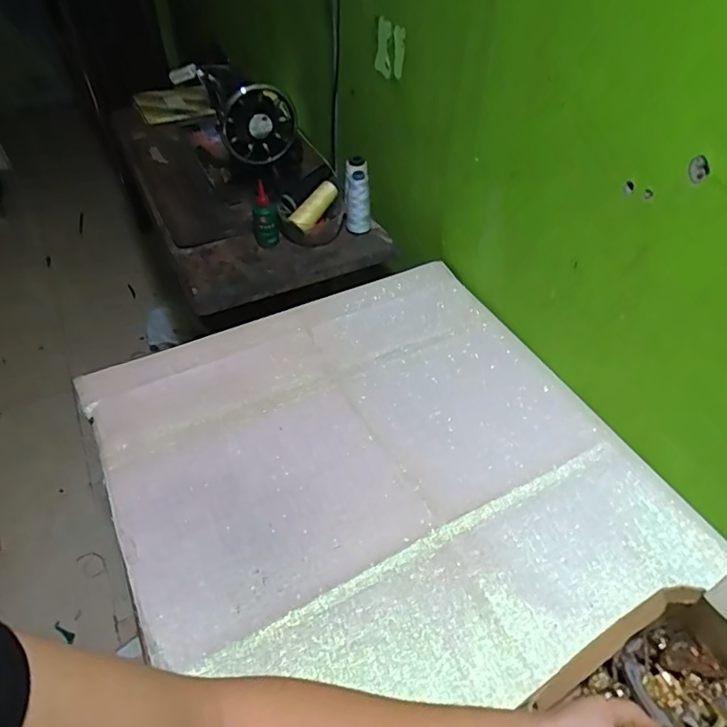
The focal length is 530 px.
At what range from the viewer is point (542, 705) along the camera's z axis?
1.293 ft

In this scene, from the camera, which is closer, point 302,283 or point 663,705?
point 663,705

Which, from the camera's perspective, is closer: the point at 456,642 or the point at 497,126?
the point at 456,642

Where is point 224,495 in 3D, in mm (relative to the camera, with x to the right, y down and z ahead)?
(-169, 160, 641)

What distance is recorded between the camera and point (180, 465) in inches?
25.93

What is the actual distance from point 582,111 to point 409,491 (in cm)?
48.3

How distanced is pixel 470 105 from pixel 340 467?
0.563m

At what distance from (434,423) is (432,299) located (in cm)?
24.4

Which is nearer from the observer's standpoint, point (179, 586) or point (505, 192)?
point (179, 586)

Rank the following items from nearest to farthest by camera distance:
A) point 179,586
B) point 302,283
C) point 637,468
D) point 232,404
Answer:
1. point 179,586
2. point 637,468
3. point 232,404
4. point 302,283

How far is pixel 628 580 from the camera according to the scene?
0.571 meters

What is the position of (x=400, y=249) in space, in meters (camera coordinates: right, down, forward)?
(0.070, -0.219, 1.014)

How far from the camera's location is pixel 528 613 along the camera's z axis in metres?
0.543

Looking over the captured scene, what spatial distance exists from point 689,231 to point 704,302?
0.240 ft

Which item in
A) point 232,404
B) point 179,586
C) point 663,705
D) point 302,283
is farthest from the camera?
point 302,283

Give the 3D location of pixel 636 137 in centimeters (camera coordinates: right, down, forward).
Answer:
(28.3, -23.4, 54.8)

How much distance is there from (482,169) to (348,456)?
46.9 cm

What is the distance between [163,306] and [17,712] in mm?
1708

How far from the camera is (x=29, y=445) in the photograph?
162.1cm

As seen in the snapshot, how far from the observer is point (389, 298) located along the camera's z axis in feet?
2.926

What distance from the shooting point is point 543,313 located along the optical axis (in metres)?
0.742

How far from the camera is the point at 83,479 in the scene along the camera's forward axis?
5.099 feet

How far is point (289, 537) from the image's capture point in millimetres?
606
